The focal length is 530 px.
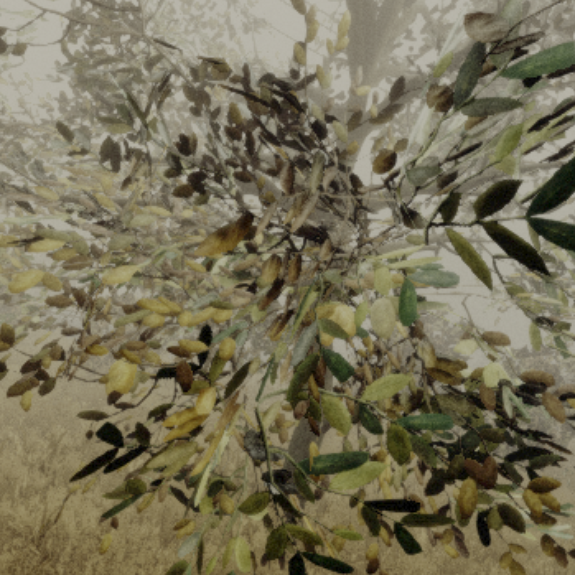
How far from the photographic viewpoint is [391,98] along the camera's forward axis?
11.1 feet

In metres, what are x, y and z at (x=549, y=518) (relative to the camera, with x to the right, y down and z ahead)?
(1.54, 1.32, 3.12)

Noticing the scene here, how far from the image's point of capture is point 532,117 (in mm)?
2297

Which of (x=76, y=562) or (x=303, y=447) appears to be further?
(x=303, y=447)

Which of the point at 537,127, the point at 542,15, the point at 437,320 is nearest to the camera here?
the point at 537,127

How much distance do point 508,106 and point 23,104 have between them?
6502 millimetres

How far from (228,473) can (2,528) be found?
2721 mm

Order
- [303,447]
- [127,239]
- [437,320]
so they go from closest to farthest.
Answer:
[127,239] < [303,447] < [437,320]

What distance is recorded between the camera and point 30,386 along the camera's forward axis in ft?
10.8

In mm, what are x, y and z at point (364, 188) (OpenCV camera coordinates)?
(253, -324, 1646)

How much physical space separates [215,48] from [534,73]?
29.8ft

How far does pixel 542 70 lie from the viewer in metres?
0.99

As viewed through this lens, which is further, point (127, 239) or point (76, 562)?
point (76, 562)

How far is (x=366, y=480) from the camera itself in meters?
1.70

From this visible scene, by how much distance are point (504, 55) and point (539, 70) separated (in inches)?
3.4

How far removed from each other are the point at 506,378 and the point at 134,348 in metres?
1.69

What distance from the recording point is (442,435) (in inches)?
125

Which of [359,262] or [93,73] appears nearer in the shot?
[359,262]

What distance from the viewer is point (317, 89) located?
793 centimetres

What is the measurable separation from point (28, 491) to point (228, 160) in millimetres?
4681

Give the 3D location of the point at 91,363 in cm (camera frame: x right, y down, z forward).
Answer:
(-443, 163, 1272)

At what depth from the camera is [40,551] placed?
15.0 ft

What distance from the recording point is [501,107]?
42.0 inches
